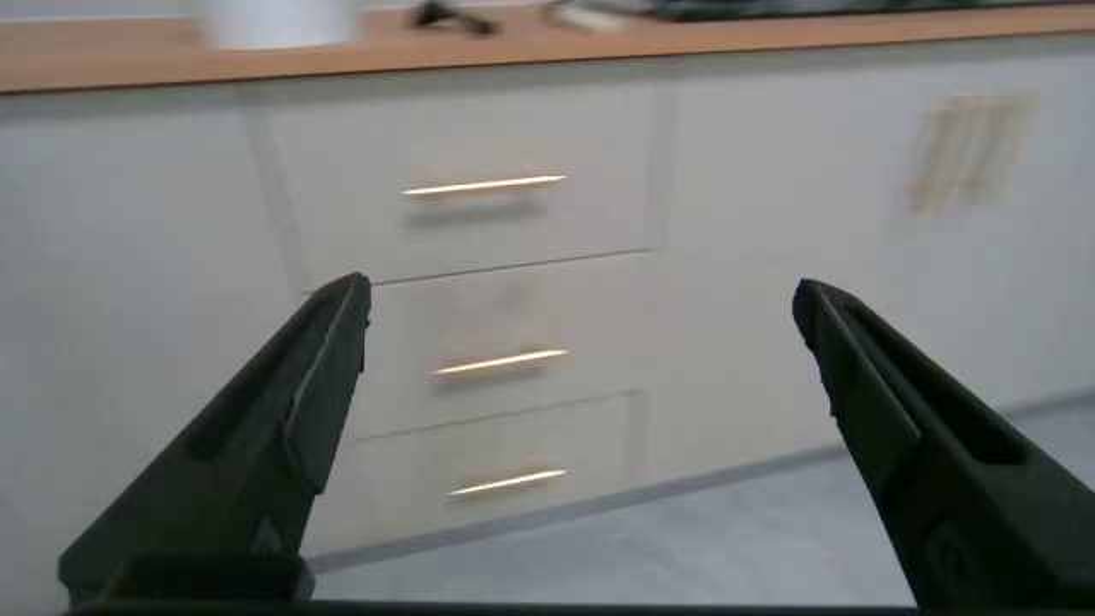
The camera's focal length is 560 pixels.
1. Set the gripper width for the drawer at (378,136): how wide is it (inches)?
9.0in.
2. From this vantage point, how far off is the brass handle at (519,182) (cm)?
63.0cm.
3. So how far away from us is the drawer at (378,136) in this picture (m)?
0.573m.
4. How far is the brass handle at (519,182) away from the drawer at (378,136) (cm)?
15.7cm.
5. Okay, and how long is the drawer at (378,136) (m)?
0.411m.
